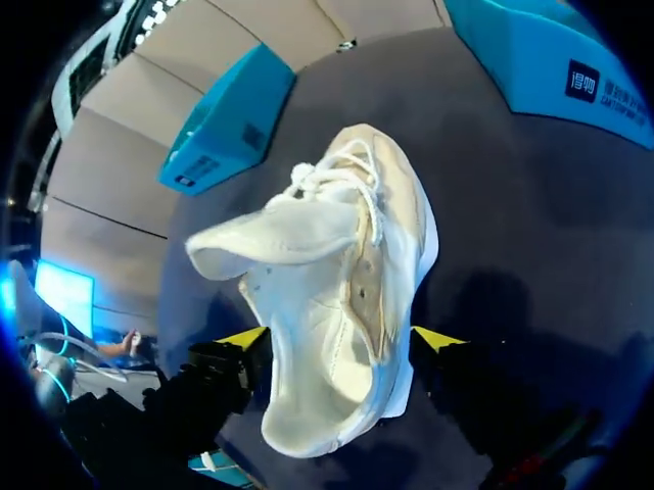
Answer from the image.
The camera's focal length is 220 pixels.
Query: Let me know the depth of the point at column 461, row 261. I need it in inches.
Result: 6.7 in.
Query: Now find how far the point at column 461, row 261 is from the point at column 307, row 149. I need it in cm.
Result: 26.5 cm.
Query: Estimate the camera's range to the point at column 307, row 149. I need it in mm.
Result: 302 mm.
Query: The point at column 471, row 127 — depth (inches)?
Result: 7.2 in.
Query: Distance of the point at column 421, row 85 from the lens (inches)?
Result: 8.9 in.
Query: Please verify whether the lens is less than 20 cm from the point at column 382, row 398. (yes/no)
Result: Yes.
